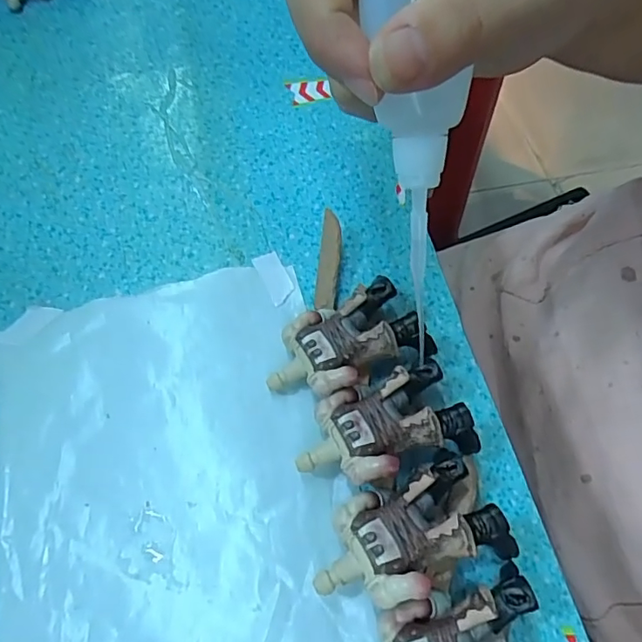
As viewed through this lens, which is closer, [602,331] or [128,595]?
[128,595]

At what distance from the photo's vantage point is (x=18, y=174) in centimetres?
23.7

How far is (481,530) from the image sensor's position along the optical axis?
16.2 centimetres

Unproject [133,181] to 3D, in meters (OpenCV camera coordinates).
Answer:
(-0.086, -0.064, 0.240)

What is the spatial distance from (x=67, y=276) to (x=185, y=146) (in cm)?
8.3

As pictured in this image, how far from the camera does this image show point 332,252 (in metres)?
0.218

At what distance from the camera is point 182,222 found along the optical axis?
233 mm

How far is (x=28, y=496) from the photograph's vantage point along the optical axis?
176mm

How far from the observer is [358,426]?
177mm

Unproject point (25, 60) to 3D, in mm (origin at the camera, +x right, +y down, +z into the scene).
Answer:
(-151, -134, 267)

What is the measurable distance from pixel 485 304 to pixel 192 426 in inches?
10.11

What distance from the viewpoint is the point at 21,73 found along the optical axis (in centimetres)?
26.3

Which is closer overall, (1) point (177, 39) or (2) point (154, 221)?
(2) point (154, 221)

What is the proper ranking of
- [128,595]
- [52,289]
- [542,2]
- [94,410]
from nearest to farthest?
[542,2] < [128,595] < [94,410] < [52,289]

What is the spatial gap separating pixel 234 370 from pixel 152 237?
0.241 ft

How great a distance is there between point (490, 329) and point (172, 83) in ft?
0.839

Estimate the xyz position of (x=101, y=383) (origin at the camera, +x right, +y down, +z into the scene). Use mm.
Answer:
(-82, 23, 195)

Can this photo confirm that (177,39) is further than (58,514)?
Yes

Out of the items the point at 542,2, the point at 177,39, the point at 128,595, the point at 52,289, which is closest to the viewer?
the point at 542,2

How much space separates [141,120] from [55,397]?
0.142 m

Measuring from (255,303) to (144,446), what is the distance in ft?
0.230

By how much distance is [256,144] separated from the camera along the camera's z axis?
25.4cm

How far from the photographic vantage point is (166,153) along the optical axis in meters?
0.247
